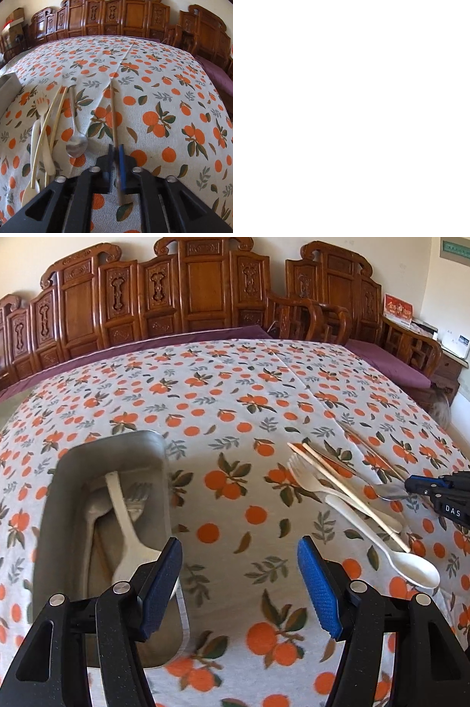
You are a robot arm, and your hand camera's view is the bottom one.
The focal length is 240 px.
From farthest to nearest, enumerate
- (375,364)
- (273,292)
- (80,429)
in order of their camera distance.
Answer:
(273,292)
(375,364)
(80,429)

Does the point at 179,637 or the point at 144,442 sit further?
the point at 144,442

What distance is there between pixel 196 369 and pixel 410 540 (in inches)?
18.44

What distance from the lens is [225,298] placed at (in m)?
1.00

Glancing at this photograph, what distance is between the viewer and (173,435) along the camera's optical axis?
0.996 feet

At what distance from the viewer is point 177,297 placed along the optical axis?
95.4 centimetres

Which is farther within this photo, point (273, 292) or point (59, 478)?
point (273, 292)

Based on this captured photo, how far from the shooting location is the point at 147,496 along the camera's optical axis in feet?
0.74

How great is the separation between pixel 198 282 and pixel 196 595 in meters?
1.34

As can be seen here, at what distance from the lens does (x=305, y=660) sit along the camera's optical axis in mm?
132

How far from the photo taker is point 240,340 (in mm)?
603

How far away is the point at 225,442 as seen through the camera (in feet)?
0.97

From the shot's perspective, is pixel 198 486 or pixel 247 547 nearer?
pixel 247 547

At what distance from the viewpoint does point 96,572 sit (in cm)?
17.4

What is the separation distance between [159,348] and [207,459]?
48.5cm

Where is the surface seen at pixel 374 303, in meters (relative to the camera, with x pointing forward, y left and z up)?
(1.059, -0.918, 1.141)

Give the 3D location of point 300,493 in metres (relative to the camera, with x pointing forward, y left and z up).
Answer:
(0.242, -0.070, -0.022)

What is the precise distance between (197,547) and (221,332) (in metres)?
1.13

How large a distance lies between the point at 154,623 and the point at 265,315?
1.37 meters

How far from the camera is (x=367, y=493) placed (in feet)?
0.80

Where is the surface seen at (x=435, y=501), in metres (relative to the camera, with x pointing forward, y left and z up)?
(0.180, -0.212, -0.028)

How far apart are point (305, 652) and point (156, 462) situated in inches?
9.32

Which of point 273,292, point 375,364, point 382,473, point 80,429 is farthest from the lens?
point 273,292
